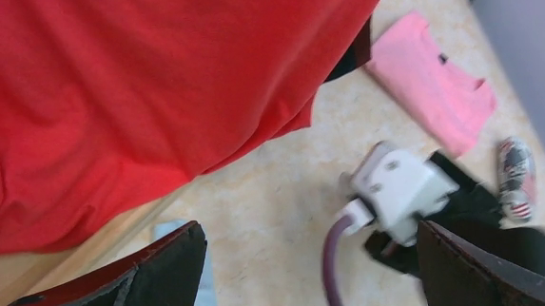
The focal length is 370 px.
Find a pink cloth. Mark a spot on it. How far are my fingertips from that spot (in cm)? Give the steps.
Where the fingertips would meet: at (311, 230), depth ≈ 14.9 cm
Pink cloth: at (451, 104), depth ≈ 63.0 cm
Ahead = object depth - fingertip depth = 63.0 - 14.9 = 48.1 cm
Right of the fingertips ≈ 24.1 cm
Down from the fingertips ≈ -15.4 cm
Total distance = √(ahead² + right² + down²) = √(48.1² + 24.1² + (-15.4)²) = 56.0 cm
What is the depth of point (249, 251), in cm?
40.8
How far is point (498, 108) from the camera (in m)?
0.727
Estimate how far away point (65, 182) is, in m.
0.299
